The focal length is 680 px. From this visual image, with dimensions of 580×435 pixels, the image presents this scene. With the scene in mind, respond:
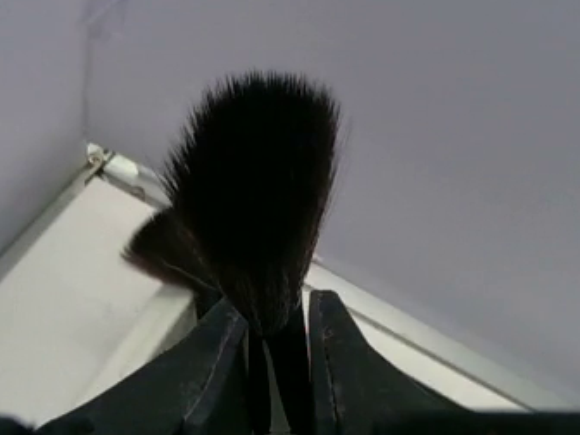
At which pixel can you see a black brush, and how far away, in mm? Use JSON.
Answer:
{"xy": [252, 190], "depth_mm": 91}

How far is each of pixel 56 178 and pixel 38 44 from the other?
129 mm

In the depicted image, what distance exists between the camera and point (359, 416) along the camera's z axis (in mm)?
78

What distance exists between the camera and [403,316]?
0.54 metres

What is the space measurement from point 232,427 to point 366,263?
42.9 cm

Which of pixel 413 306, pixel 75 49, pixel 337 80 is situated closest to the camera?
pixel 337 80

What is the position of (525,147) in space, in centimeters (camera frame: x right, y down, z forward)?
(13.5, -4.0, 38.2)

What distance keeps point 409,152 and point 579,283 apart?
0.14 metres

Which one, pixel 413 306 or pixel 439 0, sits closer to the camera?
pixel 439 0

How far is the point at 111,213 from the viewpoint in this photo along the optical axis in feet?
1.71

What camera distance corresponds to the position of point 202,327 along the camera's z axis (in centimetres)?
11.9

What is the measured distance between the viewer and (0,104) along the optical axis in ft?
1.41

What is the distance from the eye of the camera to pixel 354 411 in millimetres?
80

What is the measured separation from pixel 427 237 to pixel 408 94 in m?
0.12

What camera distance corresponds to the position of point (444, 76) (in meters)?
0.37

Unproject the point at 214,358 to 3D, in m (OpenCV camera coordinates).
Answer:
(-0.011, 0.021, 0.101)

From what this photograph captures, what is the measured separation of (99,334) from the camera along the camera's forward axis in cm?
46.4

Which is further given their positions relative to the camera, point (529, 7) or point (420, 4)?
point (420, 4)
